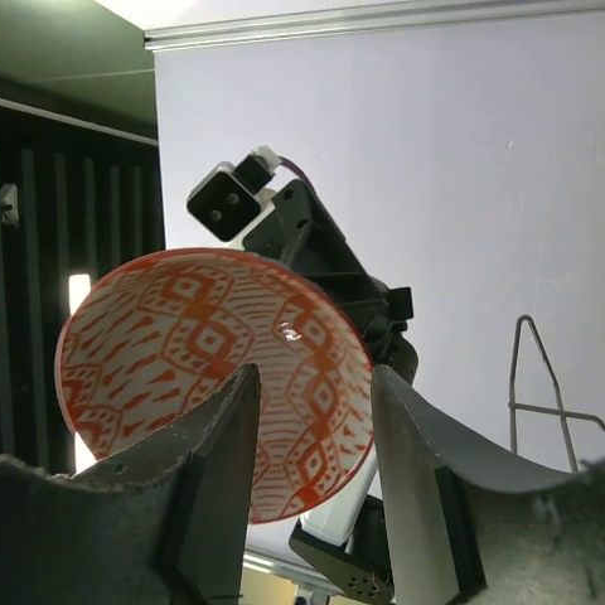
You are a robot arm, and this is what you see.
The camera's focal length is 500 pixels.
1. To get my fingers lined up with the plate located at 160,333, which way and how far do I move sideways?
I'd say 6.2 centimetres to the left.
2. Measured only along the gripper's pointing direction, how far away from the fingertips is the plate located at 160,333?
About 3.9 centimetres, forward only.
